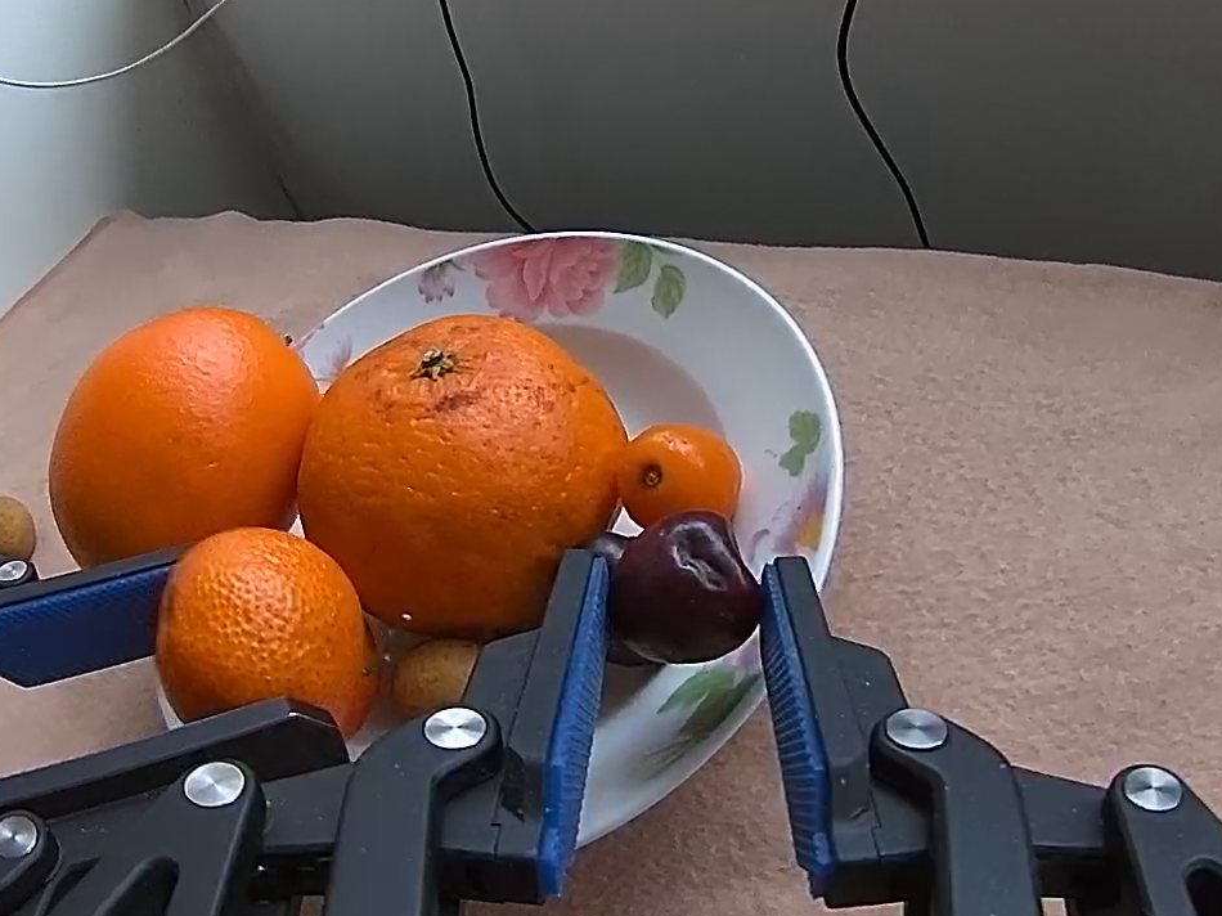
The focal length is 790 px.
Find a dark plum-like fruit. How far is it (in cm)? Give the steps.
Position in the image: (687, 601)
Edge pixels: (646, 528), (710, 660)
Size in the image = sqrt((710 - 646)**2 + (660 - 528)**2) = 147 px
True size ~ 2.2 cm
Distance from the camera = focal length * true size / size in the image = 790 * 2.2 / 147 = 11.8 cm
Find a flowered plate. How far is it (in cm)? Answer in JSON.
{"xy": [681, 335], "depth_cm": 20.5}
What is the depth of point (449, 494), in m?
0.141
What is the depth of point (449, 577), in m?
0.144
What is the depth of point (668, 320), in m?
0.208
